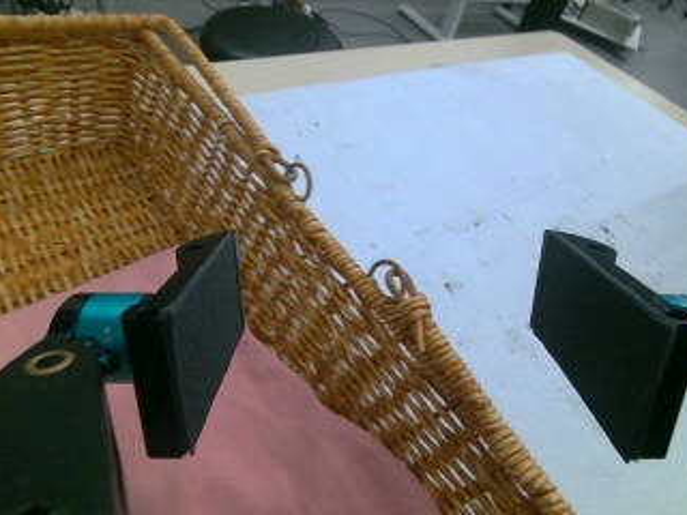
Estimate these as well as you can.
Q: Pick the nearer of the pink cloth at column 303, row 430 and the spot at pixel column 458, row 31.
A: The pink cloth at column 303, row 430
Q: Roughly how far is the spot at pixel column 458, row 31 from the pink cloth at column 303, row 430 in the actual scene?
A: 256.5 cm
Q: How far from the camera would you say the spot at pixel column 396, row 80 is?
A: 49.1 cm
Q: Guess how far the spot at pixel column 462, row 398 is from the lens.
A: 17.0 cm
